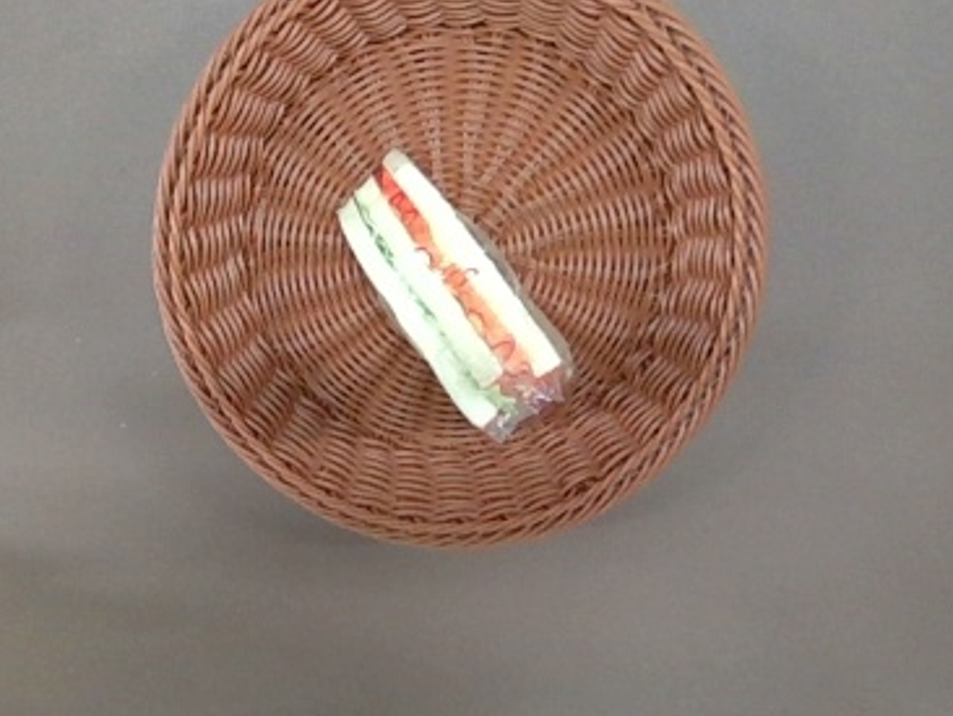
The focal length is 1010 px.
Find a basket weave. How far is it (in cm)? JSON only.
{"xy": [550, 95], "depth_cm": 49.7}
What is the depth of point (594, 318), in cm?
52.7
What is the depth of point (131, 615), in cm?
60.9
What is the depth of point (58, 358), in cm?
56.2
